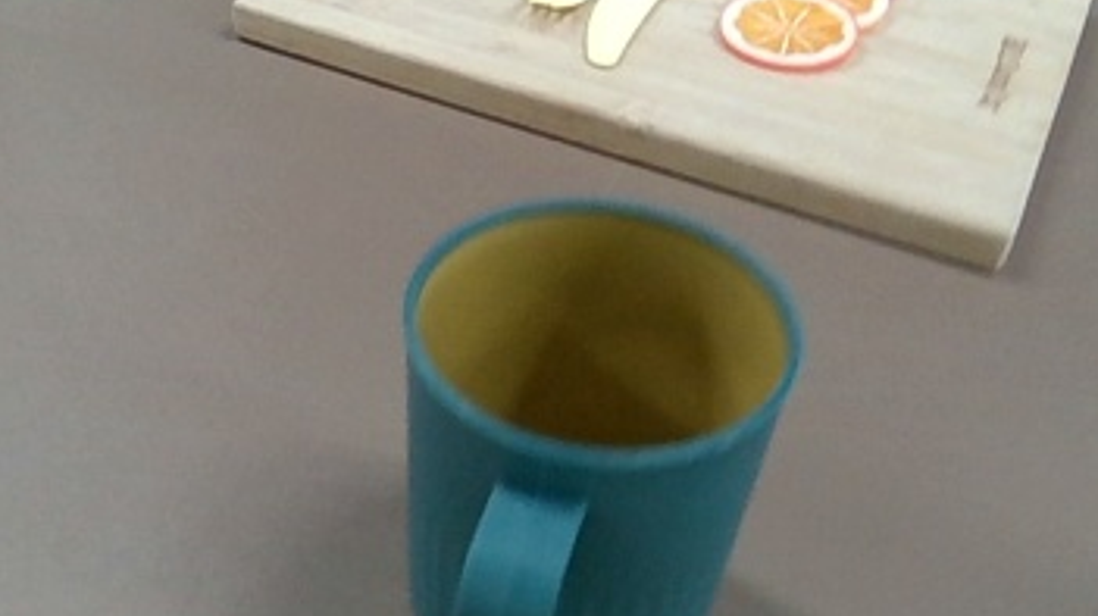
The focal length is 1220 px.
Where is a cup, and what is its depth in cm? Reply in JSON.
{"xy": [595, 464], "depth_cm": 22.5}
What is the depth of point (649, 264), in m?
0.283
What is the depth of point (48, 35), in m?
0.537
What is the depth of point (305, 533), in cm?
33.1
